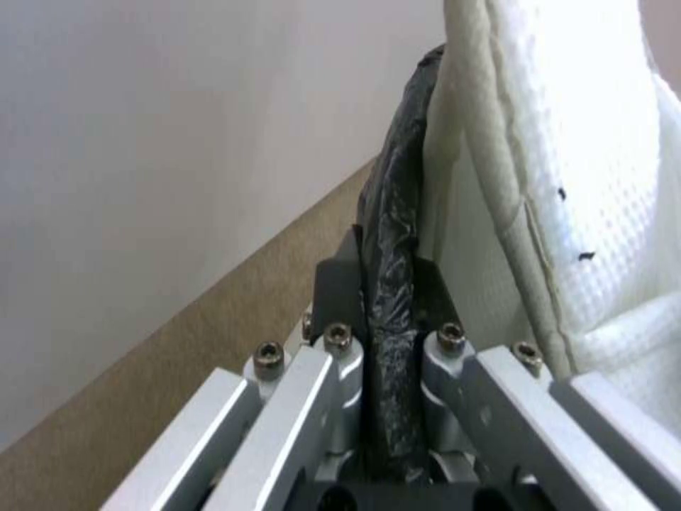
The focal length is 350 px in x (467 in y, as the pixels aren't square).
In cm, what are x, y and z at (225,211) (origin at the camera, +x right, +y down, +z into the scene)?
(-14.9, -4.1, 44.4)

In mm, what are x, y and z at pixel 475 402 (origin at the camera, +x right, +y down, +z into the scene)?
(32, 26, 81)

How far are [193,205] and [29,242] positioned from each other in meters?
0.150

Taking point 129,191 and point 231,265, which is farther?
point 231,265

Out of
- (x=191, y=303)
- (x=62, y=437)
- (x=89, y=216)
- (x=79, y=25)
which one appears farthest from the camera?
(x=191, y=303)

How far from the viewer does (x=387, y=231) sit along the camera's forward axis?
11.3cm

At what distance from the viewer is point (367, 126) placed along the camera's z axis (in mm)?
700

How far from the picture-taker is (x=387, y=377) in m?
0.093

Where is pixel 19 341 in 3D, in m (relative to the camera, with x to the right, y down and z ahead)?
(-0.278, 0.057, 0.296)

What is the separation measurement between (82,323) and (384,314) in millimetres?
365

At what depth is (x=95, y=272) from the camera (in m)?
0.325

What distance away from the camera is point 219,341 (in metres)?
0.481

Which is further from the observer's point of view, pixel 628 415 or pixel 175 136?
pixel 175 136

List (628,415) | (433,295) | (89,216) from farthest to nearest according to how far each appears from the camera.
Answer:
(89,216)
(433,295)
(628,415)

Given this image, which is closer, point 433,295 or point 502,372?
point 502,372

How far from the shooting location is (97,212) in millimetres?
298

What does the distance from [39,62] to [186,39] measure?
10.4 cm

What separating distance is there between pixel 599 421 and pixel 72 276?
37.9 cm

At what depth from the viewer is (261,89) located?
38.1 cm

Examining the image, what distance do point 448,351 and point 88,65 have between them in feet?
0.914

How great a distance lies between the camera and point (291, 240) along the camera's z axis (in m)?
0.630

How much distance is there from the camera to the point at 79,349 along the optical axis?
35.5cm

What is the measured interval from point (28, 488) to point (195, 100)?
0.324 metres
